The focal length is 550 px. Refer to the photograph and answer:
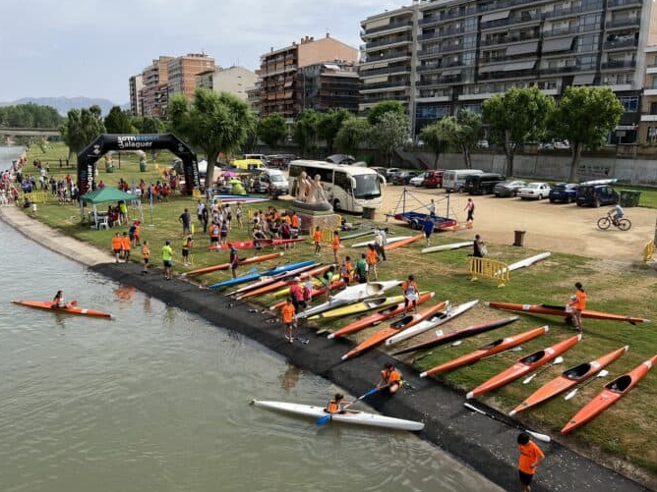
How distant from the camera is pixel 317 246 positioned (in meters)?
25.8

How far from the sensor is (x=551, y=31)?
244 ft

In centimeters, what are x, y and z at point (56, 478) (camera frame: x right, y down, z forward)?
(-552, 473, 1102)

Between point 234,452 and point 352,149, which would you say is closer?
point 234,452

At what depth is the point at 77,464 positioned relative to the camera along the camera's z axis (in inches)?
451

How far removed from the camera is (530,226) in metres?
33.0

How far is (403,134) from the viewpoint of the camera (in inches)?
2884

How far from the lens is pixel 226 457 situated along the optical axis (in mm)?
11578

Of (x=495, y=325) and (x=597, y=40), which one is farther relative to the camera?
(x=597, y=40)

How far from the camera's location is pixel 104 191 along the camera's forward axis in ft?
106

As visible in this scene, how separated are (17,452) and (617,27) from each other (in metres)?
76.2

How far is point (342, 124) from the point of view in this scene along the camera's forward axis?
77.1 m

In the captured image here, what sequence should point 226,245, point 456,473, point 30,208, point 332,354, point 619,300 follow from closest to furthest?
1. point 456,473
2. point 332,354
3. point 619,300
4. point 226,245
5. point 30,208

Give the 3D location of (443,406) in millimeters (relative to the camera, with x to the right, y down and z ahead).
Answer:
(2669, 3736, 12757)

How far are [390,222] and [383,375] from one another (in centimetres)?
2128

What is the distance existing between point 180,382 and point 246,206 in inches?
1055

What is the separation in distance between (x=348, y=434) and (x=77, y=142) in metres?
71.1

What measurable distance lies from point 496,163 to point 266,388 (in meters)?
58.9

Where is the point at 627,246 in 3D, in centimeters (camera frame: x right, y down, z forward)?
(1466, 5, 2690)

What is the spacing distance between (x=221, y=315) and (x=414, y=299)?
6708 millimetres

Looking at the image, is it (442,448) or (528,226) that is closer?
(442,448)

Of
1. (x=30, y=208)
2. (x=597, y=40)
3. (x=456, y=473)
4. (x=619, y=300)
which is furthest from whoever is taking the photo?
(x=597, y=40)

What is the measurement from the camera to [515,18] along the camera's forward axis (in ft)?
260
